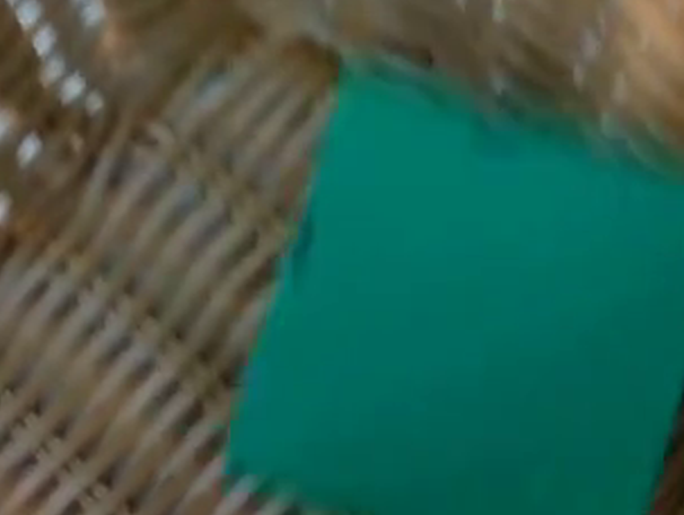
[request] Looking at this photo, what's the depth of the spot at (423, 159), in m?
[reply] It's about 0.170 m away.
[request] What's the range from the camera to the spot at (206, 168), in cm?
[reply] I'd estimate 22.0 cm.
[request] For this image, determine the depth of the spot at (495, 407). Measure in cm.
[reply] I'd say 16.1 cm.
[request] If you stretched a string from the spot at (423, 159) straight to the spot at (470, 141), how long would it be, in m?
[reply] Roughly 0.006 m in a straight line.
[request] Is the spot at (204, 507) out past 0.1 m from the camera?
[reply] Yes.
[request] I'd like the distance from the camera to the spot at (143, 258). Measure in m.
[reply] Maybe 0.217 m.
